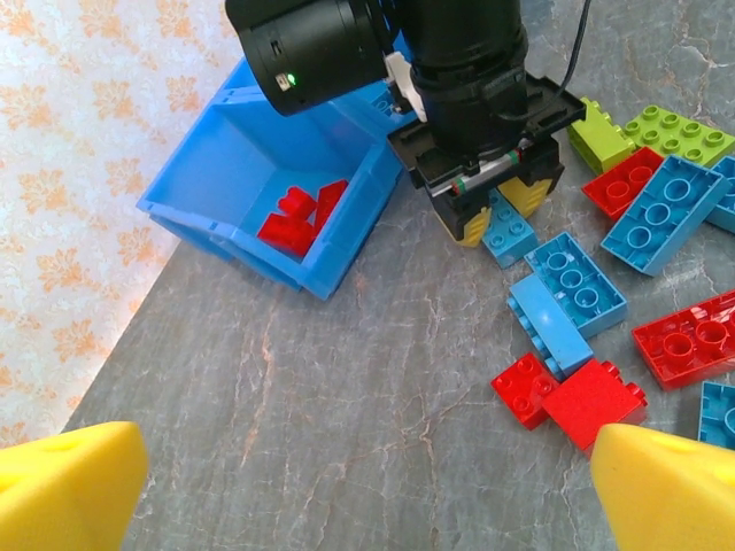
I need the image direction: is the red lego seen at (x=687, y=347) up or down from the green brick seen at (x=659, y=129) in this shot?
down

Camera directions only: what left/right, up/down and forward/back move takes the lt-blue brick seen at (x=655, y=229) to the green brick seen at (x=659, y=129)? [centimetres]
3.4 cm right, 7.4 cm up and 4.6 cm forward

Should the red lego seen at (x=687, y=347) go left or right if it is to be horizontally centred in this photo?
left

